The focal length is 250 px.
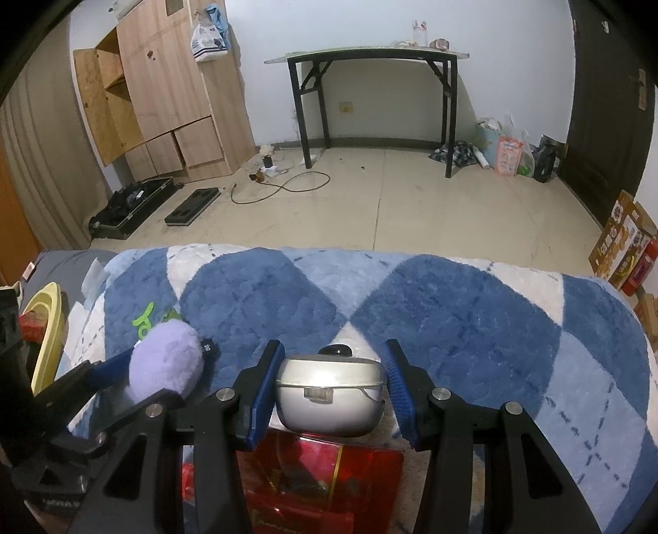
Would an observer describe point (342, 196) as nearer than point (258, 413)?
No

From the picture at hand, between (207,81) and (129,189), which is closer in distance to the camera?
(207,81)

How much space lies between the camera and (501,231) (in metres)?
0.993

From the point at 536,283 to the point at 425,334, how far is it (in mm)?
113

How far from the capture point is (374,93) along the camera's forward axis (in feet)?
4.713

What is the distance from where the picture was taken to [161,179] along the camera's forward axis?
1608mm

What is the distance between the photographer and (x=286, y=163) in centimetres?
165.0

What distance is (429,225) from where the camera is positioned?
3.492ft

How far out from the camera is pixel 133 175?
5.724 feet

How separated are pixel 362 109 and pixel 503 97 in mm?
1056

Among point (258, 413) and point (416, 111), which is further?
point (416, 111)

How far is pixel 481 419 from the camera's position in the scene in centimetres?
6.4

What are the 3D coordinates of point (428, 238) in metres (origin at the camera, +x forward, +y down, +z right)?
(1.010, -0.181, 0.408)

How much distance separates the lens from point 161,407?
6.2cm

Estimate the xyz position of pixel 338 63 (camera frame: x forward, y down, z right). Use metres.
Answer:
(1.296, -1.532, 0.048)

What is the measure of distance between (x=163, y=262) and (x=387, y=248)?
86.1 cm

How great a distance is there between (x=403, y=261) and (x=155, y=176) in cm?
243.4
